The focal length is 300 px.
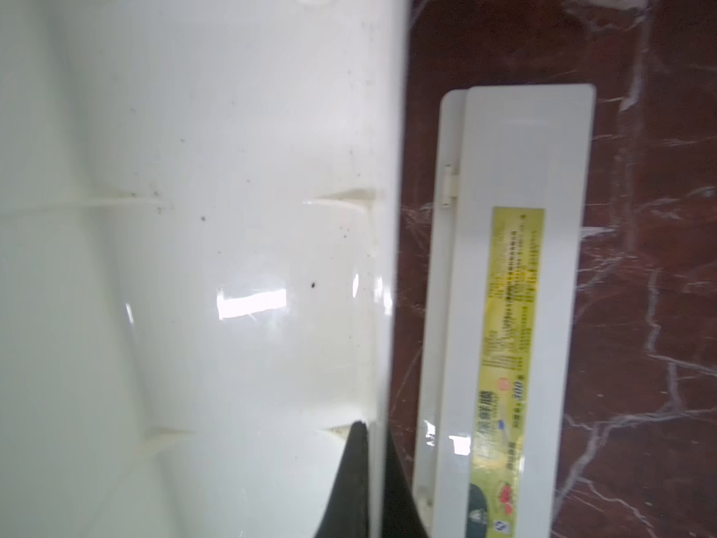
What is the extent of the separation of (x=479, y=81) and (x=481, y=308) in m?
0.155

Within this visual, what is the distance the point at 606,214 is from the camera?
0.204 metres

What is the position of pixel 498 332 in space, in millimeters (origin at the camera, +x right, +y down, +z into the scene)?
(92, 39, 195)

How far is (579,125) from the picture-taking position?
17.7 cm

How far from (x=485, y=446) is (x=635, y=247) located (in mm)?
163

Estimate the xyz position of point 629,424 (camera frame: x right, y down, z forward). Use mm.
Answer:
(192, 102, 207)

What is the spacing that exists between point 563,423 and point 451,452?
0.088 m

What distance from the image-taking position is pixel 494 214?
0.193m

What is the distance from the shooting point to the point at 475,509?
0.204 m

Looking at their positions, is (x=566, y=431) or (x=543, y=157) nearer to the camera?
(x=543, y=157)

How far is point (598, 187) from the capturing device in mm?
204

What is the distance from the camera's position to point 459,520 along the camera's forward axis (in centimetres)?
20.7

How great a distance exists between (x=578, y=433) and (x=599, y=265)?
11.5 centimetres

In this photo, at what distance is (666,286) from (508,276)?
0.112m

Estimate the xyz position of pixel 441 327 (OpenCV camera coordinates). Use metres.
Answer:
(0.058, 0.038, 0.209)

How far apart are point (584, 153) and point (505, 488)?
0.206 m

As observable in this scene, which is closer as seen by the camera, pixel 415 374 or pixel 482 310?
pixel 482 310

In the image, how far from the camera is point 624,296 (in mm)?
204

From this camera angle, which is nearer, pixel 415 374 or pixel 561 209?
pixel 561 209

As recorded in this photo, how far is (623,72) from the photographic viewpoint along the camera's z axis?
0.196m

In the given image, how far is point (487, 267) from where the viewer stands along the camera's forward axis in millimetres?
195
